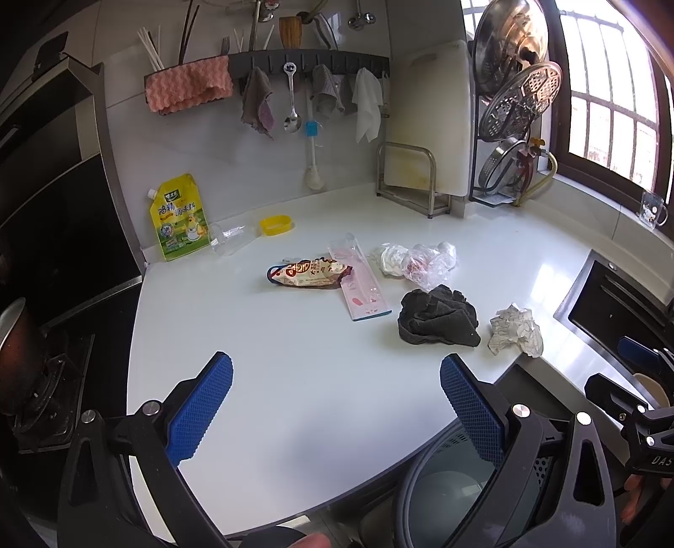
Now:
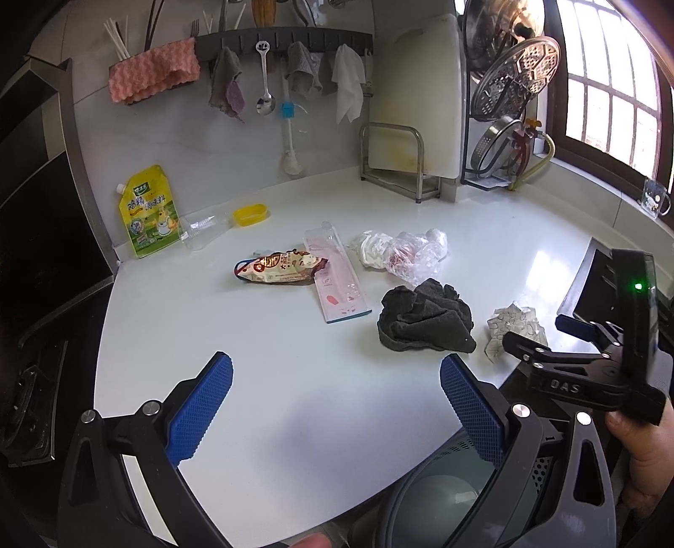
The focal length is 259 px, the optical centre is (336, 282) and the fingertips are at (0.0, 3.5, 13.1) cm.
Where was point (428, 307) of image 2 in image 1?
[440, 307]
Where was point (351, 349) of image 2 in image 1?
[374, 343]
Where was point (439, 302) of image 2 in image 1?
[449, 304]
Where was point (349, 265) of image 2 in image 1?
[370, 272]
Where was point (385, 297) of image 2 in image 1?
[404, 299]
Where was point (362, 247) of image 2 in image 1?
[382, 257]
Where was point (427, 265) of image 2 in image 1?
[439, 273]
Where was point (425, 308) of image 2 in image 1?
[437, 308]
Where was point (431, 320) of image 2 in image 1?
[443, 318]
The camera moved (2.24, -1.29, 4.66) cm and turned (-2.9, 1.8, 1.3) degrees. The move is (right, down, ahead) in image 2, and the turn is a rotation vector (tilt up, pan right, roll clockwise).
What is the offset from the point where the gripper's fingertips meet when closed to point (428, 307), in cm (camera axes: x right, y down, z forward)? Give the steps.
Same point in image 1: (440, 307)
Lens distortion: too large to triangulate
Depth by eye ≈ 25.6 cm
Right of the camera ≈ 9.5 cm
Down from the camera ≈ 2.6 cm
Offset = (right, down, depth) − fingertips = (9.5, 2.6, 25.6) − (0.0, 3.5, 13.1) = (9.5, -0.9, 12.5) cm
Would closing now pinch that exact spot? no
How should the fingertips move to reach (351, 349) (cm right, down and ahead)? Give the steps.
Same point in image 1: (374, 343)
Lens distortion: small
With the camera's turn undone = (374, 343) rotated by (2.9, -1.8, -1.3) degrees = (367, 328)
Parallax in y = 328 − 349 = -21 px
Pixels from centre = 328 − 282 = 46 px
Depth = (focal length × move down − pixels from centre × move ahead) ÷ parallax = (259 × (-1.29) − 46 × 4.66) ÷ (-21) = (-334.11 − 214.36) ÷ (-21) = -548.47 ÷ (-21) = 26.1 cm
Right of the camera = (x − centre x) × depth ÷ focal length = (351 − 336) × 26.1 ÷ 259 = 1.5 cm
Down from the camera = (y − centre y) × depth ÷ focal length = (349 − 282) × 26.1 ÷ 259 = 6.8 cm
Offset = (right, down, depth) − fingertips = (1.5, 6.8, 26.1) − (0.0, 3.5, 13.1) = (1.5, 3.3, 13.0) cm
Would closing now pinch that exact spot? no
